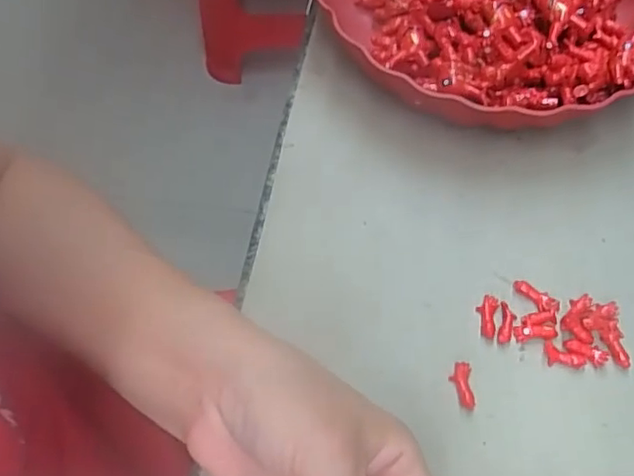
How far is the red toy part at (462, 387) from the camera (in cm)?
30.8
